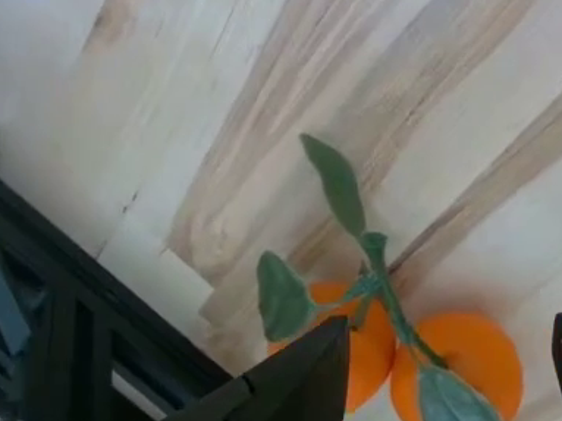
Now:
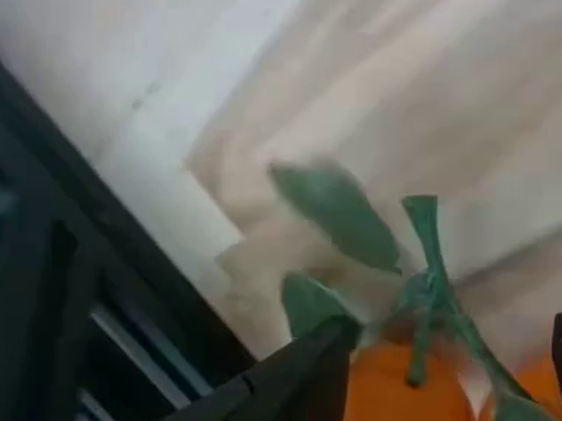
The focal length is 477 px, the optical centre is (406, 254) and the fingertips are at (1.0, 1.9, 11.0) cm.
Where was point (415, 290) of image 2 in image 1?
[362, 285]
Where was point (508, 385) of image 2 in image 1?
[429, 357]
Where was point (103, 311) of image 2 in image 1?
[121, 368]
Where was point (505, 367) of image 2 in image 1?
[424, 341]
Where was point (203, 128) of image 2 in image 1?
[174, 217]
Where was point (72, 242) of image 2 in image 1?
[91, 318]
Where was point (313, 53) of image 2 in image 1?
[236, 153]
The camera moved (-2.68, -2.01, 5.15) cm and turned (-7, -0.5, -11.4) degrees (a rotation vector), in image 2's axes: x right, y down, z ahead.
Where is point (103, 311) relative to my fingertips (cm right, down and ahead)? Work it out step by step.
Same point in image 1: (121, 368)
Lens distortion: small
With the camera's turn undone = (121, 368) rotated by (7, 0.5, 11.4) degrees = (120, 251)
Disparity in y = 251 - 311 = -60 px
Pixels from centre = 251 - 254 = -3 px
Depth = (focal length * move down - pixels from centre * move ahead) / disparity = (477 * (-2.01) - (-3) * 5.15) / (-60) = (-958.77 - (-15.45)) / (-60) = -943.32 / (-60) = 15.7 cm
Right of the camera = (x - centre x) * depth / focal length = (103 - 406) * 15.7 / 477 = -10.0 cm
Down from the camera = (y - centre y) * depth / focal length = (311 - 254) * 15.7 / 477 = 1.9 cm
Offset = (right, down, depth) - fingertips = (-10.0, 1.9, 15.7) - (1.0, 1.9, 11.0) = (-11.0, 0.0, 4.7) cm
Between the fingers? no
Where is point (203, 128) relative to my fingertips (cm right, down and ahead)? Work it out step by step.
Same point in image 1: (174, 217)
Lens distortion: small
With the camera's turn undone = (174, 217) rotated by (7, 0.5, 11.4) degrees = (192, 112)
Disparity in y = 112 - 128 = -16 px
Pixels from centre = 112 - 254 = -142 px
Depth = (focal length * move down - pixels from centre * move ahead) / disparity = (477 * (-2.01) - (-142) * 5.15) / (-16) = (-958.77 - (-731.3)) / (-16) = -227.47 / (-16) = 14.2 cm
Right of the camera = (x - centre x) * depth / focal length = (203 - 406) * 14.2 / 477 = -6.0 cm
Down from the camera = (y - centre y) * depth / focal length = (128 - 254) * 14.2 / 477 = -3.8 cm
Offset = (right, down, depth) - fingertips = (-6.0, -3.8, 14.2) - (1.0, 1.9, 11.0) = (-7.0, -5.7, 3.2) cm
Between the fingers? no
